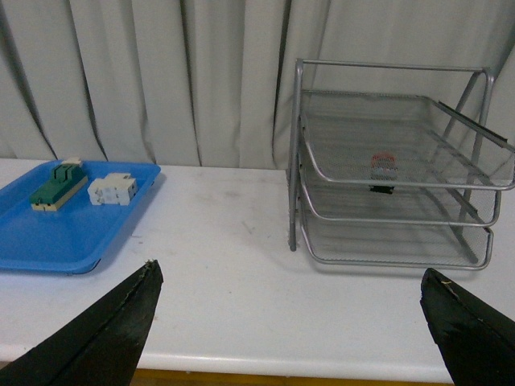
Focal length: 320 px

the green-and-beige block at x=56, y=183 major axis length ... 12.3 cm
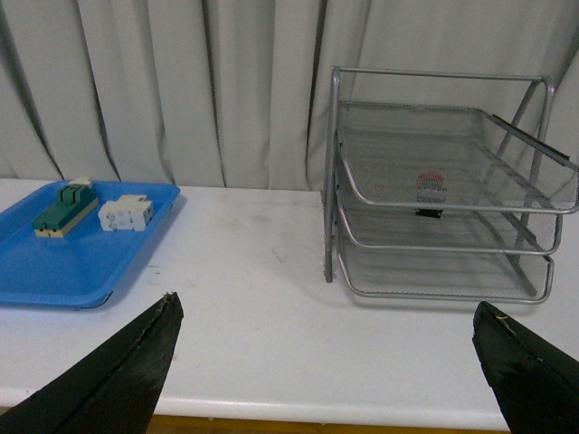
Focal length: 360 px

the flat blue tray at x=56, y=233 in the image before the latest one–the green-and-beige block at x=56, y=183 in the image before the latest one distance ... 12.8 cm
